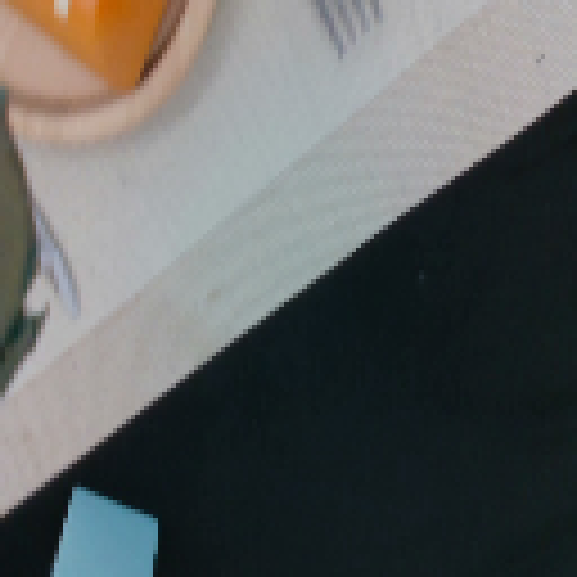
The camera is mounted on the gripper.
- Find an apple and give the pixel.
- I can't find the apple in this picture.
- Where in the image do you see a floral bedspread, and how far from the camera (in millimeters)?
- No floral bedspread in view, so I can't say.
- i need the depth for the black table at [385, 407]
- 311 millimeters
